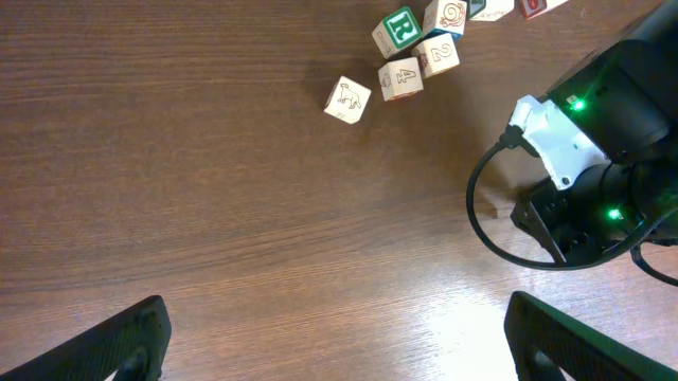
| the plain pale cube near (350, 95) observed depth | 30.3 centimetres |
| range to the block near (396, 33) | 30.8 centimetres |
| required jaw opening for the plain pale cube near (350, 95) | 3.1 centimetres |
